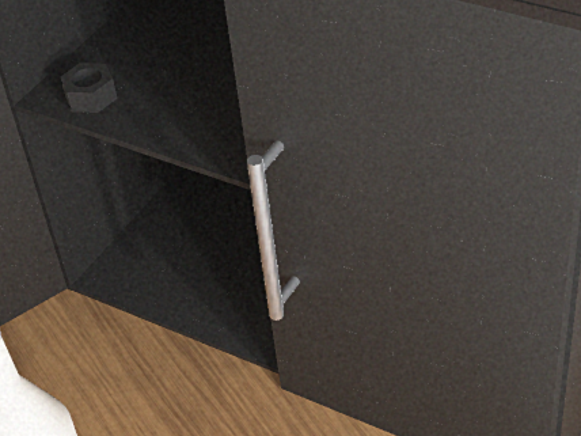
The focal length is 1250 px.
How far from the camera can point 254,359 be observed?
43.10 inches

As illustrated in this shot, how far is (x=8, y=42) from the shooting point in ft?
3.290

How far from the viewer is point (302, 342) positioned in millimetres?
1008

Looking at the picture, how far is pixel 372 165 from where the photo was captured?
827 mm

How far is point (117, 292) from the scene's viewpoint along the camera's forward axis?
1169 mm

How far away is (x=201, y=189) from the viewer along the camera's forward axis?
4.147 ft

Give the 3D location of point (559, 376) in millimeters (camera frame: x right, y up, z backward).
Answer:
(192, -113, -881)

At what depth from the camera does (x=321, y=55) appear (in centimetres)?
78.7

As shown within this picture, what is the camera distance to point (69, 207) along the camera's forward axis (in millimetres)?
1141

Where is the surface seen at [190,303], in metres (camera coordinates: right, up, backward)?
(-0.092, -0.079, -1.150)

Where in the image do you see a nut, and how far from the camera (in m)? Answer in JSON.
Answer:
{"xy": [88, 87], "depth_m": 1.005}
